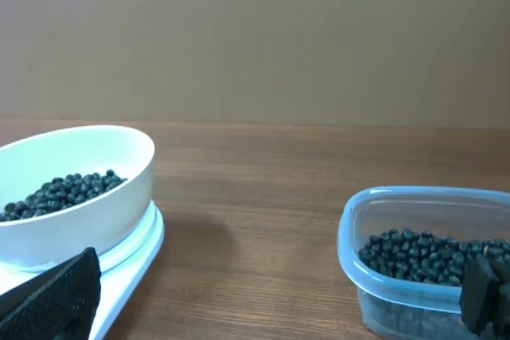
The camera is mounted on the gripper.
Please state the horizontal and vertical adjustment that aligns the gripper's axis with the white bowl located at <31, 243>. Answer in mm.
left by 183, then down by 113
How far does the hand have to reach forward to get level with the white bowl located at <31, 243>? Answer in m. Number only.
0.142
